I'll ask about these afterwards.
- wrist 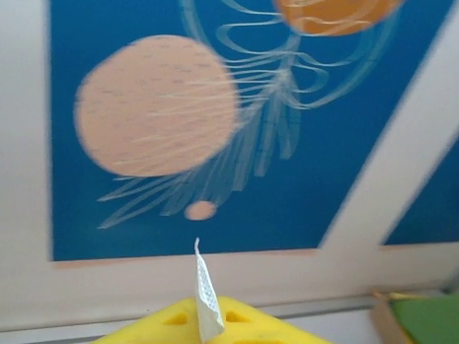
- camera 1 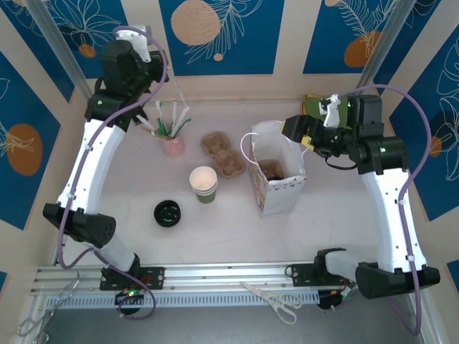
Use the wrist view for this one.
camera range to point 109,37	0.343 m.
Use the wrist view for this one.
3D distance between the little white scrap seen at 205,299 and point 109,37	0.323 m.
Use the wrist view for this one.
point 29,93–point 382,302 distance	0.651 m.
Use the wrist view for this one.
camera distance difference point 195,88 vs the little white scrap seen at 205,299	0.328 m.
